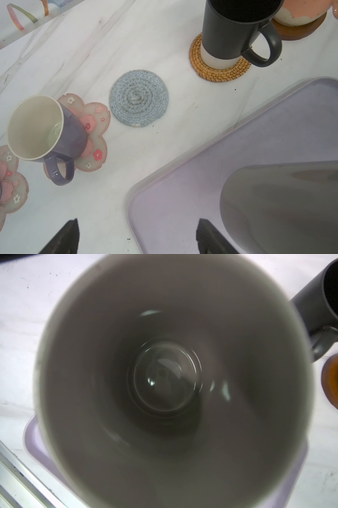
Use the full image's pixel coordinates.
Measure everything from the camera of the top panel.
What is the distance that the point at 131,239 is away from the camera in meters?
0.251

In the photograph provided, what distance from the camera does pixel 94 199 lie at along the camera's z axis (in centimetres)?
26.3

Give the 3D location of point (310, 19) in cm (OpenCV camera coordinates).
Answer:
(21.8, -15.9, 32.3)

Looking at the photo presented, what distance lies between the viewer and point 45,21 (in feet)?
1.244

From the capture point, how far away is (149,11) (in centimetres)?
37.0

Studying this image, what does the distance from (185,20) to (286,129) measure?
260 mm

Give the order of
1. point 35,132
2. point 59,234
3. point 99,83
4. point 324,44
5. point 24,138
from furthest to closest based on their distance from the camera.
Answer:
point 324,44 → point 99,83 → point 35,132 → point 24,138 → point 59,234

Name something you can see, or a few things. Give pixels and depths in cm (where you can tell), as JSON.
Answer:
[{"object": "grey ringed coaster", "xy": [138, 97], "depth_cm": 30.9}, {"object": "grey cup", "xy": [306, 223]}, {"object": "woven coaster", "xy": [217, 71], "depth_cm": 32.6}, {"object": "brown disc", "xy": [299, 31], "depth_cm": 34.1}]

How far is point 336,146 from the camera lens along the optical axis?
29.7 centimetres

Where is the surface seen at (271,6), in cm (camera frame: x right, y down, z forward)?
(12.7, -14.4, 25.3)

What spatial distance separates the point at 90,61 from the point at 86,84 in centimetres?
4.8

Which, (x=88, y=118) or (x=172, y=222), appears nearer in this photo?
(x=172, y=222)

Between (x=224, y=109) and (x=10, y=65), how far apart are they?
1.490ft

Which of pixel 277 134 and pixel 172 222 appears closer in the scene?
pixel 172 222

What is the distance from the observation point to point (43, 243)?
0.242 metres

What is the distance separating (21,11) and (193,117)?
1.483ft

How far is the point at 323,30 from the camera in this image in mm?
356

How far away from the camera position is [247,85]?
0.325 metres
